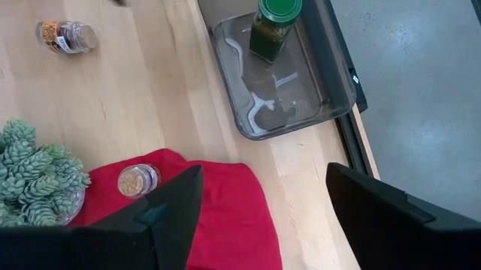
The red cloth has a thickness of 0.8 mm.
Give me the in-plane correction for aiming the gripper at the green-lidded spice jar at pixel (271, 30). right: 25mm, up: 71mm
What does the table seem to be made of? Light-coloured wood
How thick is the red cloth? 0.8 mm
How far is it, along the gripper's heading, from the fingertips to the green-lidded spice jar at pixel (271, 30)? 195mm
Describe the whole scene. A light wooden table is seen from above, with a grey floor beyond its right edge. A translucent grey bin at the top holds a jar with a green lid, and a small jar lies on its side at the upper left. At the bottom, another small jar sits on a red cloth beside a succulent-like plant, with dark gripper fingers in front.
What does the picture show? A gripper is above a wooden table with small jars, a red cloth, a plant and a clear grey bin on it.
